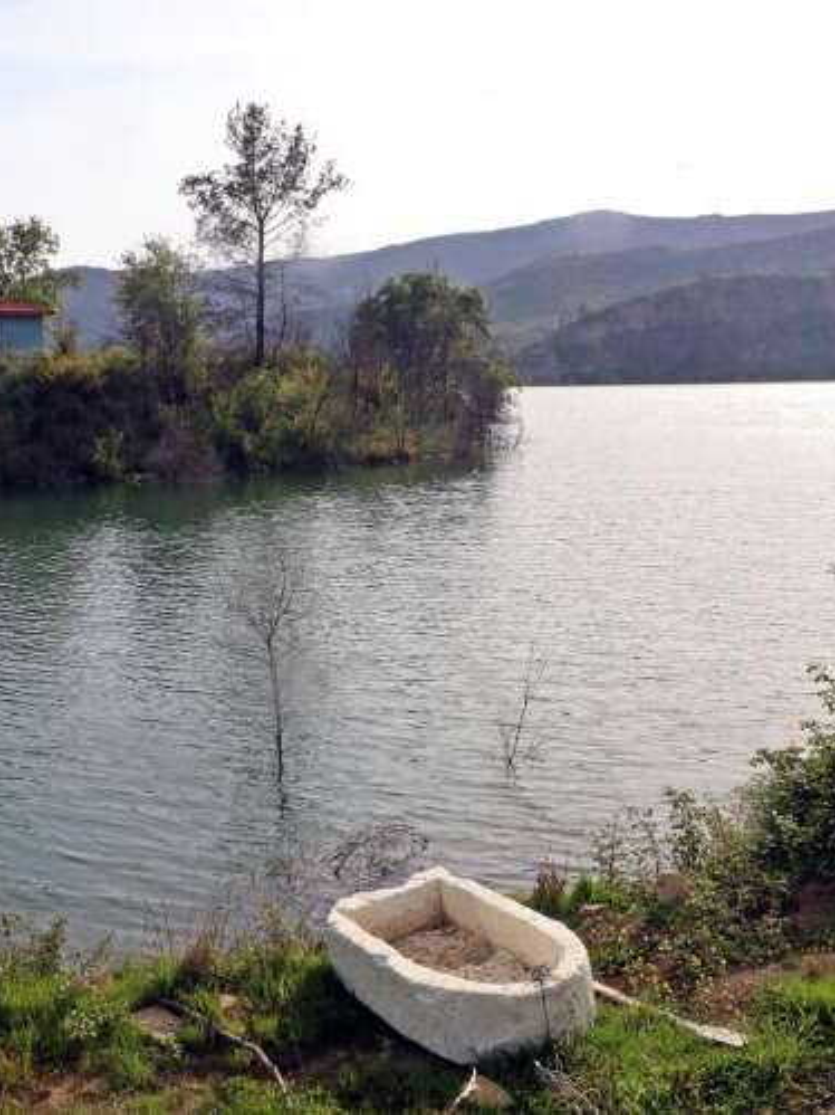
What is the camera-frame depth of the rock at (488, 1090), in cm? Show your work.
Edge pixels: (455, 1096), (512, 1098)
Actual size across the view ≈ 34.1 cm
Apparent size = √((512 - 455)² + (1098 - 1096)²) = 57 px
Focal length ≈ 1270 px
Distance = focal length × actual size / apparent size = 1270 × 34.1 / 57 = 759.8 cm
